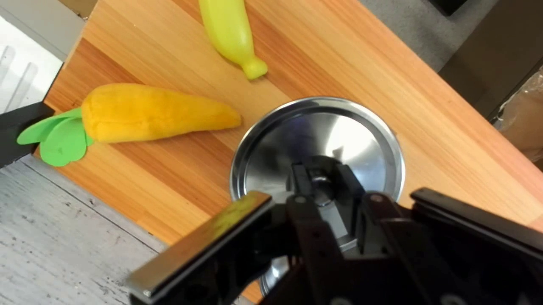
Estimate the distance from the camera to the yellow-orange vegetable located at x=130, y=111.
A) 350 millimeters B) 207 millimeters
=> B
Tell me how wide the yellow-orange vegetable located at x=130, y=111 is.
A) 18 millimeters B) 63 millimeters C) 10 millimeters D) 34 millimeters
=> D
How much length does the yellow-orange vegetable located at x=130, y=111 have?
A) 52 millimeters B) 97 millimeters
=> B
